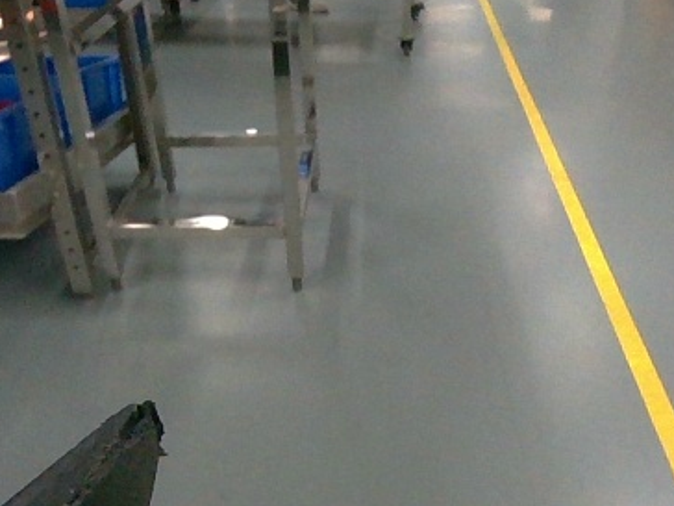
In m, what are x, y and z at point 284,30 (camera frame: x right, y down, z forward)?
(-0.110, -0.469, 1.582)

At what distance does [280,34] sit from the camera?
1.587 meters

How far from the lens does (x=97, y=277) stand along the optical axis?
6.625 feet

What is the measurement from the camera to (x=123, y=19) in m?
2.160

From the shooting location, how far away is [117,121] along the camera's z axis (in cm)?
228.3

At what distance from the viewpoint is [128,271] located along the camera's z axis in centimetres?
206.2

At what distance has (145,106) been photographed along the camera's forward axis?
2.312m

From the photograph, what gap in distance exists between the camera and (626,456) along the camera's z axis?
140.5cm

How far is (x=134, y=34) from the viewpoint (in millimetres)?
2195

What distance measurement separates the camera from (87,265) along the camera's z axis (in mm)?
1911

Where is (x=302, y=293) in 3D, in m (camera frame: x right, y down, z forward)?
(-0.087, 0.105, 1.932)

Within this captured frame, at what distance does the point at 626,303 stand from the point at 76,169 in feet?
4.578

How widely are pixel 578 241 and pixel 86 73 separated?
1.510 meters

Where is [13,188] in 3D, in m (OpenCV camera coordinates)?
(-0.705, -0.142, 1.677)

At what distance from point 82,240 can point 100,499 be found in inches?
74.25
